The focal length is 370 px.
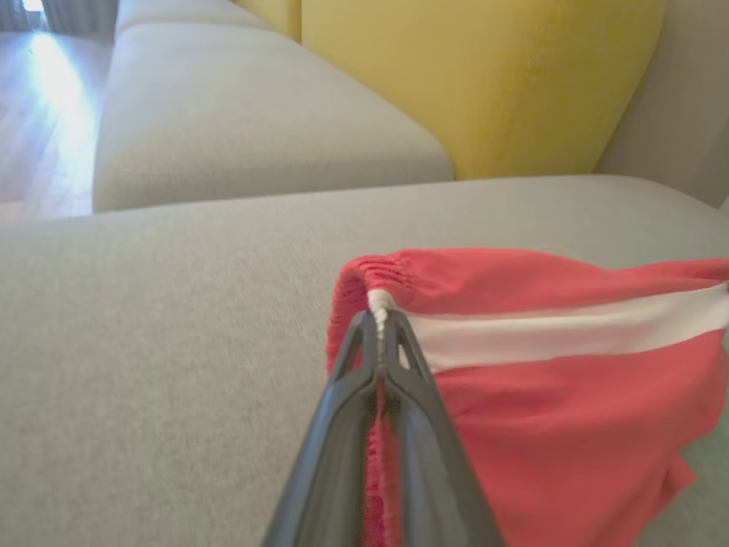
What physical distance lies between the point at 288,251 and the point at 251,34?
3.916 ft

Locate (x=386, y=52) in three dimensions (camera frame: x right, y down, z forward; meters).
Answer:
(0.054, -0.522, 0.886)

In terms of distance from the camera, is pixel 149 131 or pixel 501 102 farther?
pixel 501 102

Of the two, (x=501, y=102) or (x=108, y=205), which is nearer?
(x=108, y=205)

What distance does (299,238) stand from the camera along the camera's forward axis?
1.042 ft

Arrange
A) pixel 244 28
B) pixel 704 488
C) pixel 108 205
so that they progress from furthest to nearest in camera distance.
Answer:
pixel 244 28 > pixel 108 205 > pixel 704 488

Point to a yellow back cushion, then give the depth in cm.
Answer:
(468, 77), 66.5 cm

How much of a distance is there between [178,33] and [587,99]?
3.484ft

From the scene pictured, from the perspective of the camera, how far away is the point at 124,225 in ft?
1.047

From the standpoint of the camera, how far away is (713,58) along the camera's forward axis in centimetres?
57.1

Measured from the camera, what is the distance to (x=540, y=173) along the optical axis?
0.699 meters

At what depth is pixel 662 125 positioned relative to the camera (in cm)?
66.1

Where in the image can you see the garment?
(560, 410)

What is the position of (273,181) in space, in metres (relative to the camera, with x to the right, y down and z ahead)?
(-0.129, -0.130, 0.540)

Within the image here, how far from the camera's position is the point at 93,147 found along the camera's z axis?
4.255 ft

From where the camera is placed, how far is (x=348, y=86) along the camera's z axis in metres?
0.836

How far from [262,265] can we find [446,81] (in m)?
0.611

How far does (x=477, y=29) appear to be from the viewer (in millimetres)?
633

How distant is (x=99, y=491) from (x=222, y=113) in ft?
1.849
